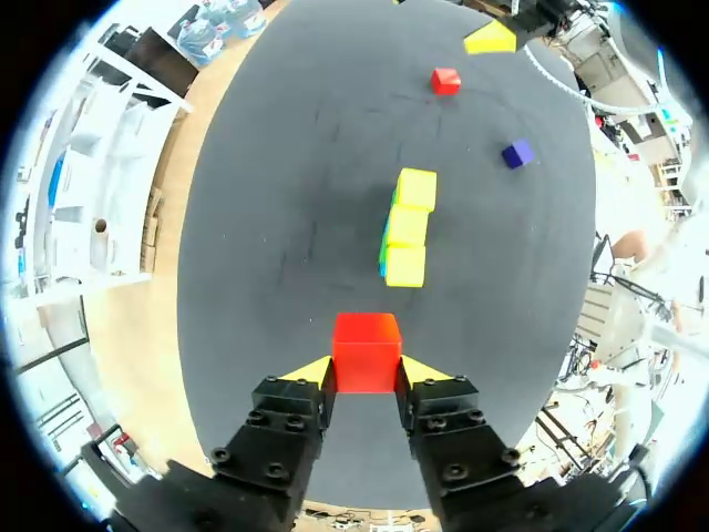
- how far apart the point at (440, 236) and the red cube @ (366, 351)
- 210 mm
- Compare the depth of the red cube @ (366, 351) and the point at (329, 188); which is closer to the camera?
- the red cube @ (366, 351)
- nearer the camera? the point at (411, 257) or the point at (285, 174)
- the point at (411, 257)
